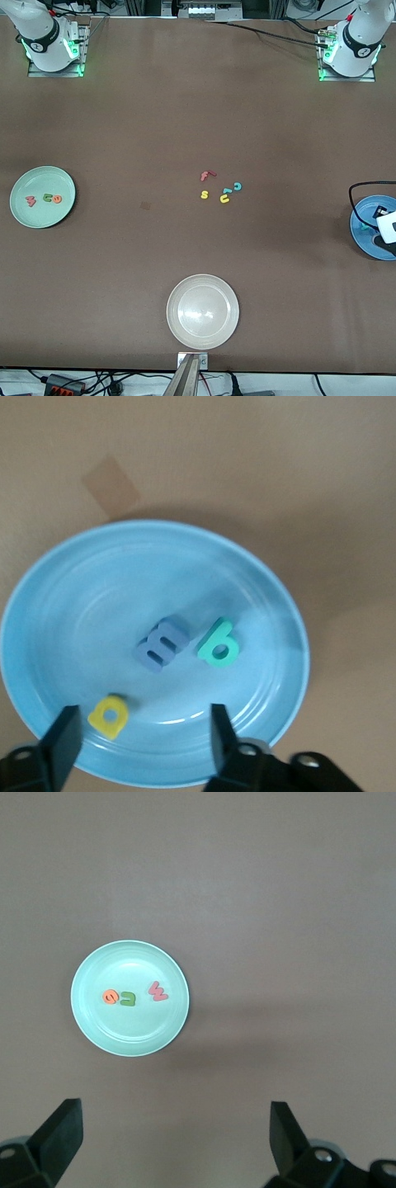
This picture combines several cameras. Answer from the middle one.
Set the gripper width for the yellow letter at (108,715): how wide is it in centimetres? That'd be about 2.5 cm.
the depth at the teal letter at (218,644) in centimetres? It's roughly 21.5 cm from the lens.
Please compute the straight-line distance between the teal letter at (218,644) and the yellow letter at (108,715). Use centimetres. Roughly 10.2 cm.
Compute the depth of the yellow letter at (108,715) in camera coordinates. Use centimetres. Somewhere near 24.3 cm.
